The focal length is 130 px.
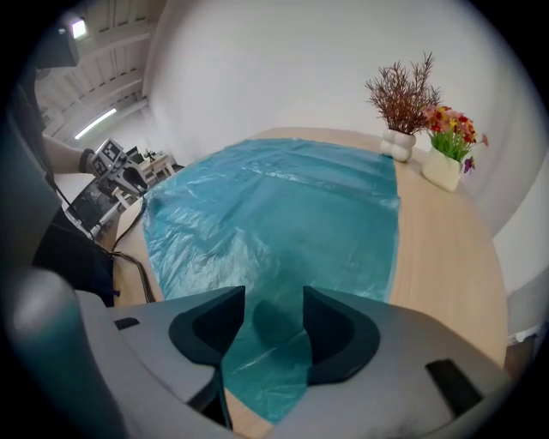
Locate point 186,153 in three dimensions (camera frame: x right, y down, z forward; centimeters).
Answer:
(-183.6, -139.2, 216.0)

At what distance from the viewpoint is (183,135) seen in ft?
5.97

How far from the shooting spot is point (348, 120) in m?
0.52

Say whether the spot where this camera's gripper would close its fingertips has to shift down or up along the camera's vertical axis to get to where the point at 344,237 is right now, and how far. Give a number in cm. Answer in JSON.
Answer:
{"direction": "up", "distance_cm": 3.4}

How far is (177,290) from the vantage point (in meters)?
0.12

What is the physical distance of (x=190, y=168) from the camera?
0.44m

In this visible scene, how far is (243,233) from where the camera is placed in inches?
6.62

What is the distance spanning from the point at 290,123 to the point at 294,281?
0.93 metres

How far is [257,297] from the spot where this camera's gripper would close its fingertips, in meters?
0.02

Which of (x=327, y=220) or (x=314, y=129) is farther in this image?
(x=314, y=129)

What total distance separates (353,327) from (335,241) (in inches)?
4.21

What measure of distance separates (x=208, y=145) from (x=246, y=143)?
1438mm

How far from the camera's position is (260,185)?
0.25 meters

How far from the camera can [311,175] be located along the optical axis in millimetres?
250

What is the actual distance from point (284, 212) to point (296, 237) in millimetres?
49

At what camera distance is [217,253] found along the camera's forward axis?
152 mm

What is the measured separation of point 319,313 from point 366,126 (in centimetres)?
79.5

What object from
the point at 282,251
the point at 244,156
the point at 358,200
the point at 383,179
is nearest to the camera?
the point at 282,251

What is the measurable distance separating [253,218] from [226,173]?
21.4cm

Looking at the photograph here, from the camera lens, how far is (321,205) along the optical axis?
0.602 feet

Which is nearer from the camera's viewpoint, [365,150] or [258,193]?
[258,193]

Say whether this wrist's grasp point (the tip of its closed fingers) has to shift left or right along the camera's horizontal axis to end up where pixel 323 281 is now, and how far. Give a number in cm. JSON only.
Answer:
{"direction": "right", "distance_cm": 5.2}

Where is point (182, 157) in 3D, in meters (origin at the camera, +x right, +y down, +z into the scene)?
(-2.207, -1.495, 2.467)

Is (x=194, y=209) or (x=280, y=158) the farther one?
(x=280, y=158)

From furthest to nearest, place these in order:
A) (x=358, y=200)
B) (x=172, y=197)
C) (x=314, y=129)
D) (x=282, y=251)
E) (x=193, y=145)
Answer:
(x=193, y=145), (x=314, y=129), (x=172, y=197), (x=358, y=200), (x=282, y=251)

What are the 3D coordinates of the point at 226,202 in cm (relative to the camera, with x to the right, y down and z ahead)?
(-9.0, -3.3, 22.7)

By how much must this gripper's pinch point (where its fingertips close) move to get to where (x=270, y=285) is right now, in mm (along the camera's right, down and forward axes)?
(2, 10, 11)
